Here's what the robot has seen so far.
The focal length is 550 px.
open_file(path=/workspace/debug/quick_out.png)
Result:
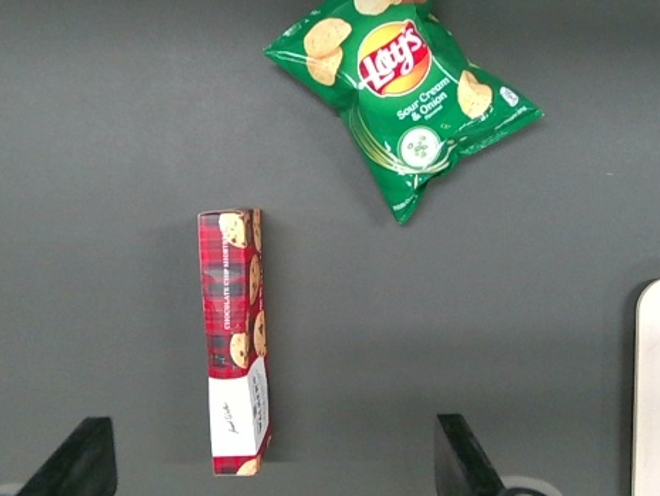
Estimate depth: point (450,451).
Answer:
129 mm
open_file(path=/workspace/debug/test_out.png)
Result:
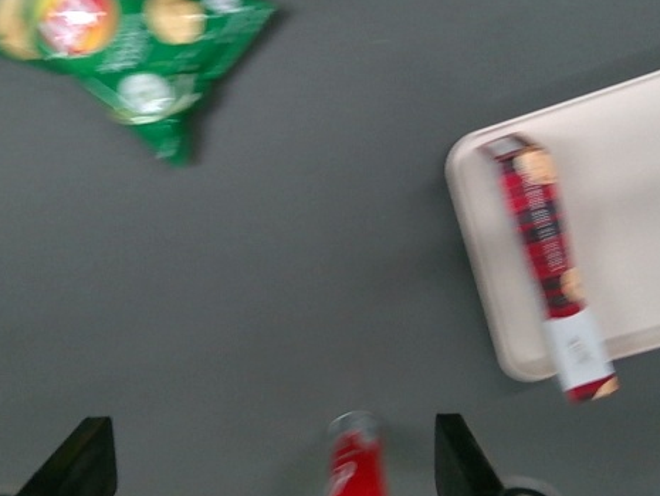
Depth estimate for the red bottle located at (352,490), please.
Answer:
465 mm
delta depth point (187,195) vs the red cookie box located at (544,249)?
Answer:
91 mm
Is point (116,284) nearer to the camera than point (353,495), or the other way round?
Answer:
point (353,495)
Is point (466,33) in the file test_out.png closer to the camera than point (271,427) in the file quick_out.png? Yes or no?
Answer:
yes
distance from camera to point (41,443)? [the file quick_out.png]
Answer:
569 mm
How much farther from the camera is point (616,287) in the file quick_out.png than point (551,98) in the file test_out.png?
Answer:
85 mm
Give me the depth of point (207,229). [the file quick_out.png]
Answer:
466 mm
